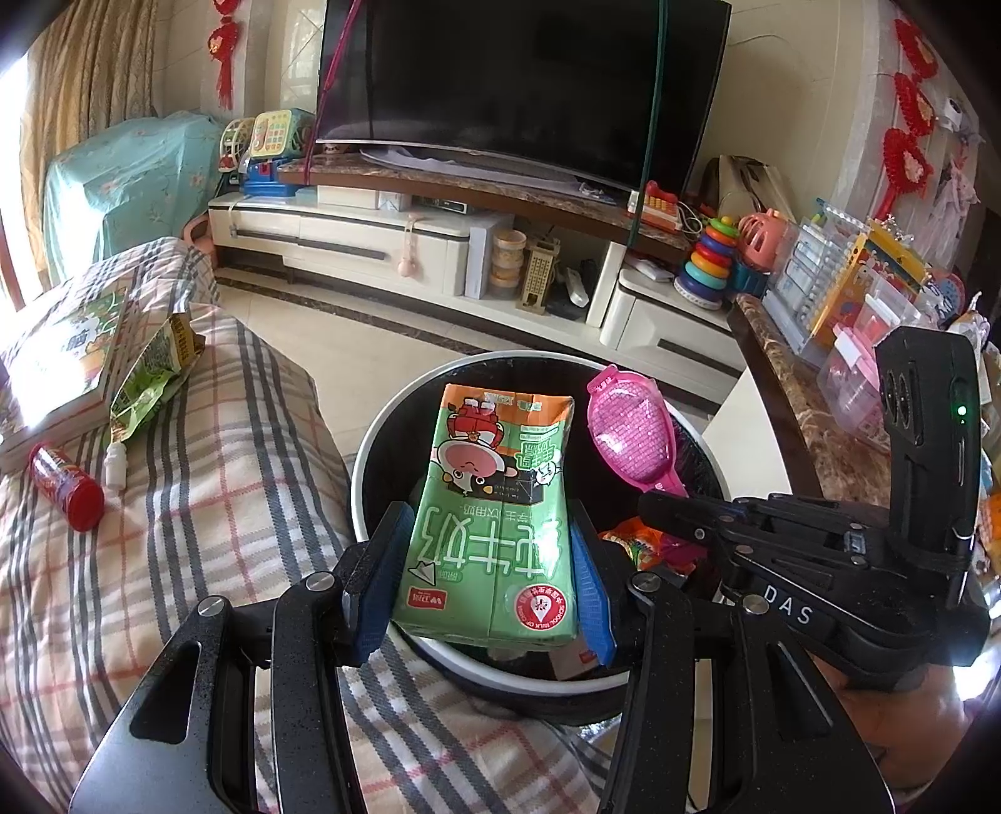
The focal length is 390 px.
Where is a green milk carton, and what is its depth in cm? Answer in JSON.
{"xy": [488, 575], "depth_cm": 9.5}
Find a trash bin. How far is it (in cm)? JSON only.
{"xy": [391, 468], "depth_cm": 20.3}
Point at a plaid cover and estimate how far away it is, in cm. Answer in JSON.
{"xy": [234, 501], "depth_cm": 16.6}
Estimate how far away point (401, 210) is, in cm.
102.7
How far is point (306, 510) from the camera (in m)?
0.175
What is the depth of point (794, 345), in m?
0.470
